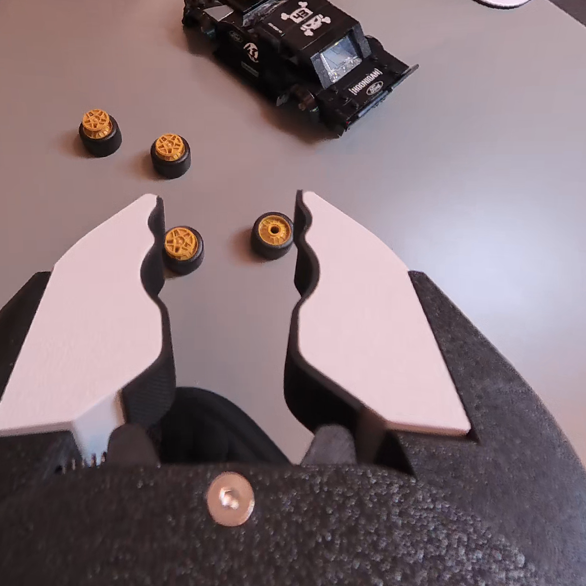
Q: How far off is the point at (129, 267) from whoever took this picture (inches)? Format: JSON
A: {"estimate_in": 3.5}
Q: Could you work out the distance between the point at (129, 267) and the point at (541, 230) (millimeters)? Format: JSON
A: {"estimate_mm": 253}
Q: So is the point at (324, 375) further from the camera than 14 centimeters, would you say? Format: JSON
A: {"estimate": false}
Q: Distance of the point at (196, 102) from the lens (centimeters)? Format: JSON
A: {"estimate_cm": 24.2}
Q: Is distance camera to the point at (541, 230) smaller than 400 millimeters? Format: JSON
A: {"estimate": true}
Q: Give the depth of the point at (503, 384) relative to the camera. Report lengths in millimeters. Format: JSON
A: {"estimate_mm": 78}
